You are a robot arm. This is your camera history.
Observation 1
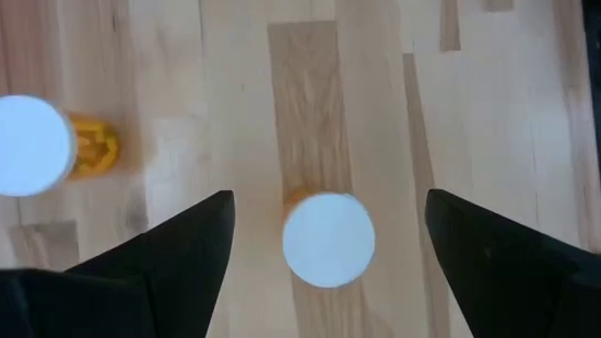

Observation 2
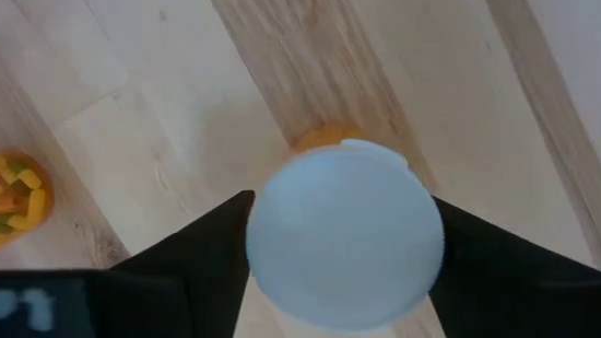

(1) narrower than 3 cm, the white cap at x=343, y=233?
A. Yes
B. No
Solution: B. No
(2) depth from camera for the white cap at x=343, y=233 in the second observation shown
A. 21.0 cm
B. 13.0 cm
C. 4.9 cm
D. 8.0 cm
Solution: D. 8.0 cm
